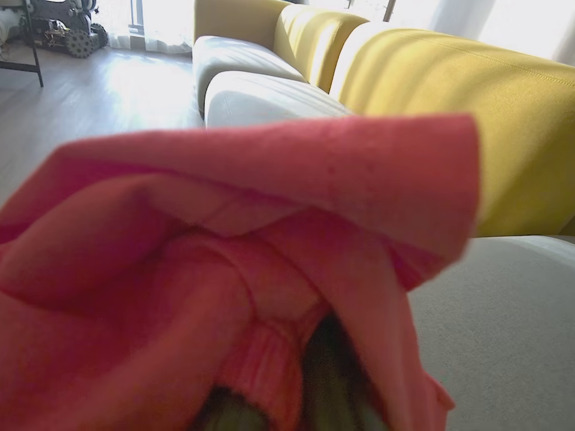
the surface at (113, 88) depth (from camera) = 6.2 ft
the surface at (104, 51) camera range = 8.8 ft
lens-to-surface at (497, 125) distance = 2.2 ft
depth margin the surface at (119, 66) over the surface at (169, 93) = 1.0 ft
depth of the surface at (414, 77) = 3.0 ft
sensor-to-surface at (368, 23) distance = 4.5 ft
Distance (the surface at (497, 125), the surface at (414, 77)) = 1.2 ft
